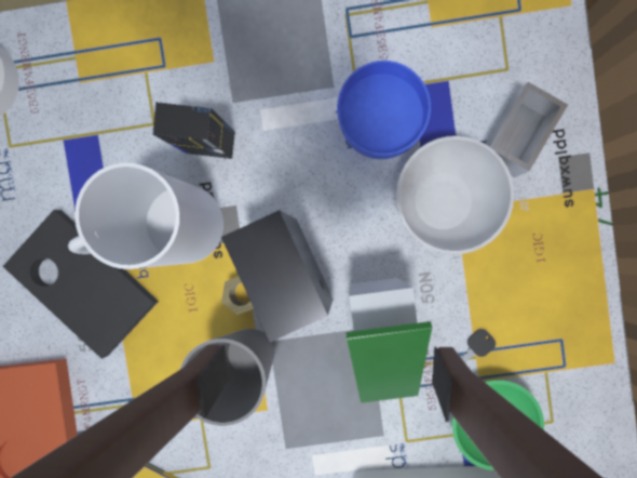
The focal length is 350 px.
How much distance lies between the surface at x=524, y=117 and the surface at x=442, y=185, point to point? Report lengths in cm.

About 11.5 cm

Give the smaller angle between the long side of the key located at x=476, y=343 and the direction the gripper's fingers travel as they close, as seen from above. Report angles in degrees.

About 42 deg

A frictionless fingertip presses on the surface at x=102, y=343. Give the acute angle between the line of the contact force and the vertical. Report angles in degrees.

About 0 deg

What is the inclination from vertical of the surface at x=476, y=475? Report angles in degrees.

About 0 deg

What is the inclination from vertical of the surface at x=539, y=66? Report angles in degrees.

About 90 deg

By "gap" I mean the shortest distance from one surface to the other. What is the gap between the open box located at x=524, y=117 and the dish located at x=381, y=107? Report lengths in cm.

About 6.7 cm

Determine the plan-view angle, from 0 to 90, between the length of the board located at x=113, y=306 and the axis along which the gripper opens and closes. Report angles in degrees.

About 43 deg

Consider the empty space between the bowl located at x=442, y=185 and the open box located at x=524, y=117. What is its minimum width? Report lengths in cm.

About 0.8 cm

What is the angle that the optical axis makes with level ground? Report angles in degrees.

About 85 deg

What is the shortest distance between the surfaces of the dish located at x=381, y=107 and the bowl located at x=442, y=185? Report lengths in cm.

About 1.5 cm

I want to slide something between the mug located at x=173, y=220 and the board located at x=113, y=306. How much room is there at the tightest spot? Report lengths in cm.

About 2.6 cm

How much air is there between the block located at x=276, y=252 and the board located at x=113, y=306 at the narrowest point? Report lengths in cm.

About 12.7 cm

